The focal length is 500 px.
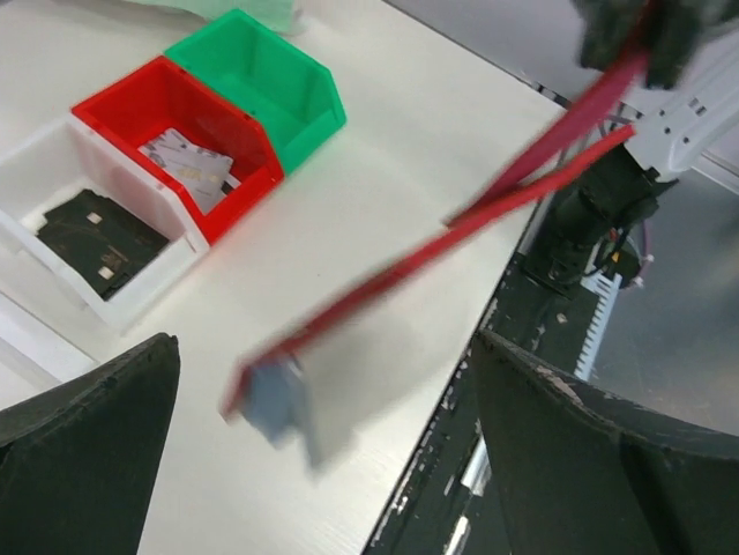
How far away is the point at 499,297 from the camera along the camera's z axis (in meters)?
0.576

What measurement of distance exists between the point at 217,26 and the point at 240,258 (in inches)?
10.63

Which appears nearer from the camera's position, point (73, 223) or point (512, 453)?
point (512, 453)

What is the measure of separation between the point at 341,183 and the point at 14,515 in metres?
0.543

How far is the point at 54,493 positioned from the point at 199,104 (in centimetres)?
51.0

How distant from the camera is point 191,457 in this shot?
0.414 m

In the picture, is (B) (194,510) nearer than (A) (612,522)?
No

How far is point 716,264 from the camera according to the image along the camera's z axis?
70.1 centimetres

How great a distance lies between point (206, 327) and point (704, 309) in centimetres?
60.6

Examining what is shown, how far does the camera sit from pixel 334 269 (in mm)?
535

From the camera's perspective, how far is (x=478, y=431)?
1.628 feet

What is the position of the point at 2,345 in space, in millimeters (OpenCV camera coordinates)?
(-322, 59, 410)

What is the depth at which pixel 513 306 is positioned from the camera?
1.887 ft

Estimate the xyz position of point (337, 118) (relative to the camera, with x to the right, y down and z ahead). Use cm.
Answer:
(-3.9, -18.9, 59.3)

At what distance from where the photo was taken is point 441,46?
2.517 ft

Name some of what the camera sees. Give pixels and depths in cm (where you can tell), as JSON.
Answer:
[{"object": "white bin", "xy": [6, 185], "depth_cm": 42.6}, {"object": "holder", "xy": [479, 214]}, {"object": "greyish sleeve", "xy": [277, 399]}, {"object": "green bin", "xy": [283, 58], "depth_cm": 57.7}, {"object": "red bin", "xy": [179, 98], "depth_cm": 53.0}]

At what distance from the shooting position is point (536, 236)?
626mm

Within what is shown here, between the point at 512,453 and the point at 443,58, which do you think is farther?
the point at 443,58
